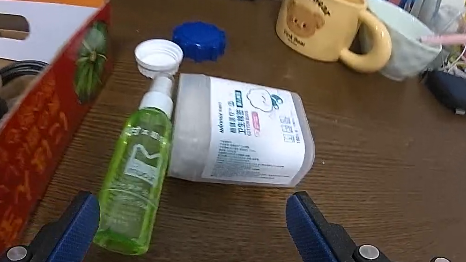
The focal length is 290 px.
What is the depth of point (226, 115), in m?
0.160
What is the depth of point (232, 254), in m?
0.146
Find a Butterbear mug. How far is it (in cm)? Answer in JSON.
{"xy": [321, 14], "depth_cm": 25.8}
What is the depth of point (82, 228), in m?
0.094
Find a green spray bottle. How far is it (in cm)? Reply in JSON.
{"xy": [131, 190], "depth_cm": 13.5}
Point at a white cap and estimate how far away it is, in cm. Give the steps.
Location: (157, 56)
Edge pixels: (136, 60), (182, 55)
Apparent size = √((182 - 136)² + (60 - 55)²) = 46 px
Actual size ≈ 3.9 cm
Depth = focal length × actual size / apparent size = 290 × 3.9 / 46 = 24.6 cm
